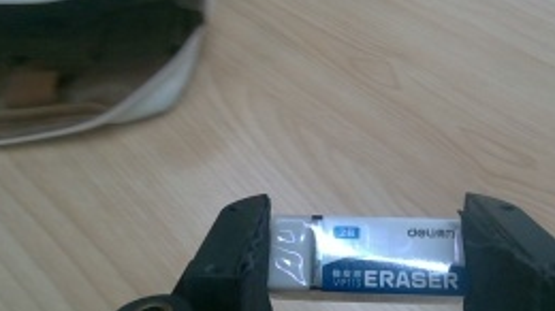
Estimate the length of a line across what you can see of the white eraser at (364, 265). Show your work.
Real span ≈ 1.6 cm
Endpoints: (364, 301), (366, 218)
Apparent span = √((366 − 364)² + (301 − 218)²) = 83 px
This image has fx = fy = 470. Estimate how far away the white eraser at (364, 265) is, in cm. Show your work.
Depth = focal length × real span / apparent span = 470 × 1.6 / 83 = 9.1 cm
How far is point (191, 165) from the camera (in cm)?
21.1
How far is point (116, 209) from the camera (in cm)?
20.1
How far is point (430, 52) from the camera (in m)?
0.24
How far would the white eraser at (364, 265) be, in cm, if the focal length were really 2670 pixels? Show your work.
Depth = focal length × real span / apparent span = 2670 × 1.6 / 83 = 51.5 cm
